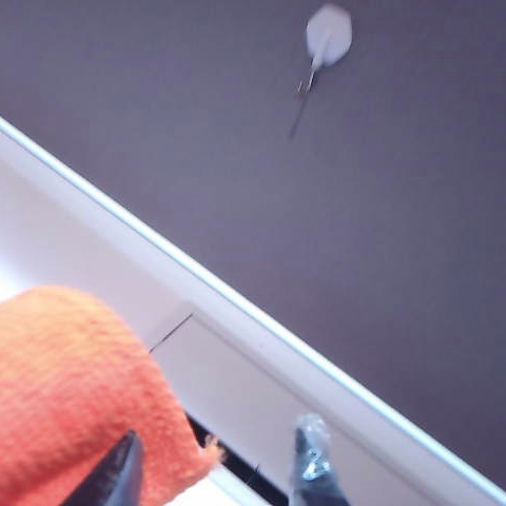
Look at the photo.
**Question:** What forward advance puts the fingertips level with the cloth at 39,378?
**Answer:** The cloth at 39,378 is 2.4 cm ahead.

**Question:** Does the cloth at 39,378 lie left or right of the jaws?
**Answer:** Left, I think.

